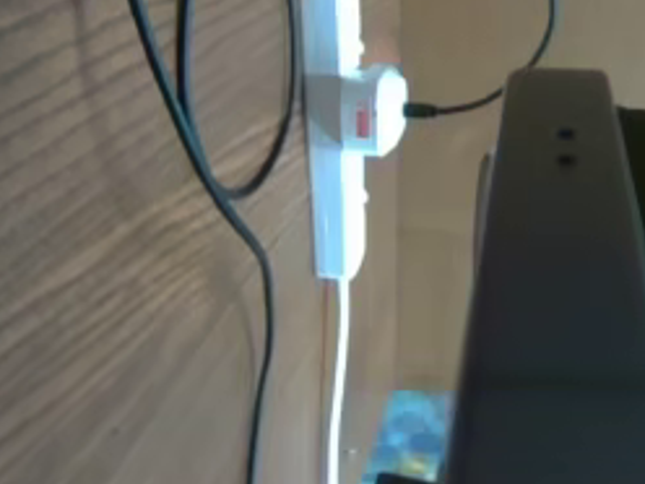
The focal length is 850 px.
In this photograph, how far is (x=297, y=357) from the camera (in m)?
0.577

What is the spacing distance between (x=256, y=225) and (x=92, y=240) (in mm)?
172

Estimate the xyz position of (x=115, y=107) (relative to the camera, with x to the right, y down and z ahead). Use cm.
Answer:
(-7.1, -4.6, 32.4)

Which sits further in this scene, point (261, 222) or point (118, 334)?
point (261, 222)

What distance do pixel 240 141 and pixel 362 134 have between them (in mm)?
120

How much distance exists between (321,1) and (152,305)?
0.252 m

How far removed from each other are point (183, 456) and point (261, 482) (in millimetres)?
128

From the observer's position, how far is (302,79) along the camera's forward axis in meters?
0.551

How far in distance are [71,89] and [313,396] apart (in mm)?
380

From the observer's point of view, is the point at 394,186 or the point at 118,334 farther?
the point at 394,186

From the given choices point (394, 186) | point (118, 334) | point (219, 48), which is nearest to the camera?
point (118, 334)

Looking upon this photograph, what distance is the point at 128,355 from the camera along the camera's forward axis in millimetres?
344

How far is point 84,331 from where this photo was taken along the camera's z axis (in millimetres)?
311

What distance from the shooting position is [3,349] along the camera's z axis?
268 millimetres

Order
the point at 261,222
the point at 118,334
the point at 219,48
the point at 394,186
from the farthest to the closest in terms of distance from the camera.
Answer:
the point at 394,186, the point at 261,222, the point at 219,48, the point at 118,334

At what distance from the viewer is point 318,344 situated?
63.1 cm

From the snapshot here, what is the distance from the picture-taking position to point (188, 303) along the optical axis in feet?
1.301

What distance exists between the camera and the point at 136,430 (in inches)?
13.84

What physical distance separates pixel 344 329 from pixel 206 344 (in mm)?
254

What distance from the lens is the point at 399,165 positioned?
950 millimetres

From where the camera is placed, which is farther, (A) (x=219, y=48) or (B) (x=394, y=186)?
(B) (x=394, y=186)

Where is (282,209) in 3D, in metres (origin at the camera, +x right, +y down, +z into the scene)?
(-0.022, -0.019, 0.526)

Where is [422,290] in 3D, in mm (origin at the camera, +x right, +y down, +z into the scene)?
(120, 57, 997)
